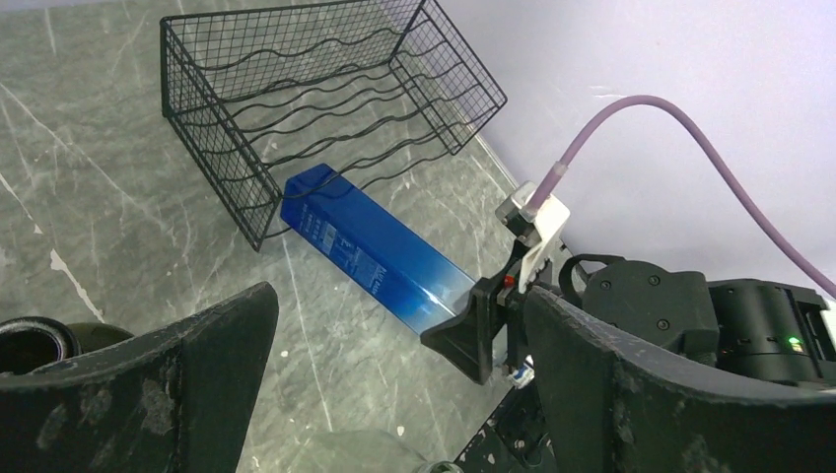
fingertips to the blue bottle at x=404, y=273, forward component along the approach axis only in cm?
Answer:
approx. 15 cm
